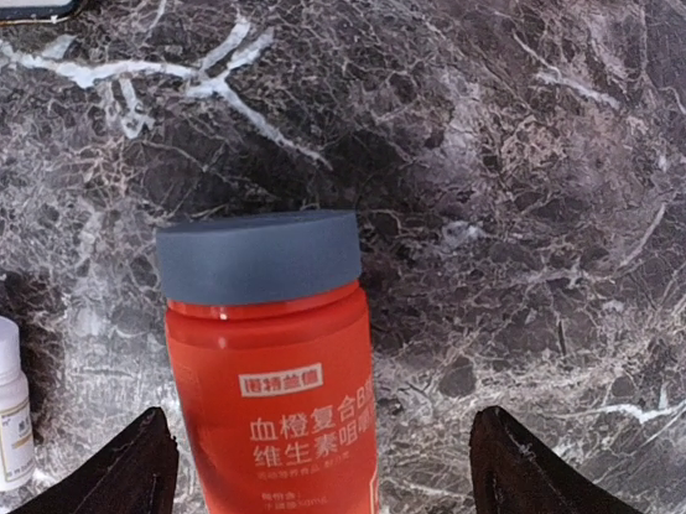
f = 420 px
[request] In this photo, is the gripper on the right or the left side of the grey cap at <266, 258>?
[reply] right
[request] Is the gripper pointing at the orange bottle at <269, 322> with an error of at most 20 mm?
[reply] no
